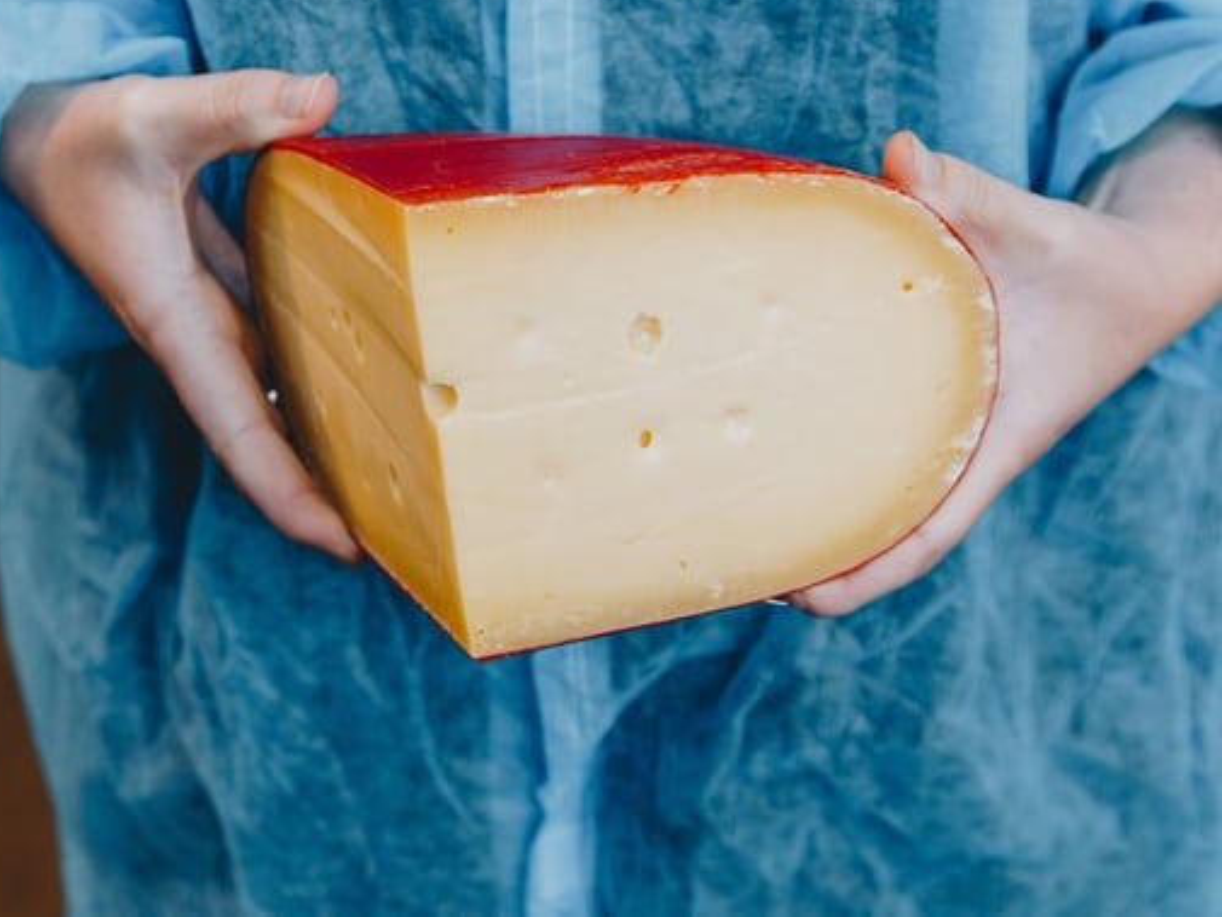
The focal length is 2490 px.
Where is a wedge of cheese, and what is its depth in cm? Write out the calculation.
Pixel: (611, 368)
Edge pixels: (269, 339), (988, 405)
Size in the image = √((988 − 269)² + (405 − 339)²) = 722 px
Actual size ≈ 22.0 cm
Depth = focal length × actual size ÷ size in the image = 2490 × 22.0 ÷ 722 = 75.9 cm
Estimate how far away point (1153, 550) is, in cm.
87.6
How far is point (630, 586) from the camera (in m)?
0.772
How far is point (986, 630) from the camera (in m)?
0.860
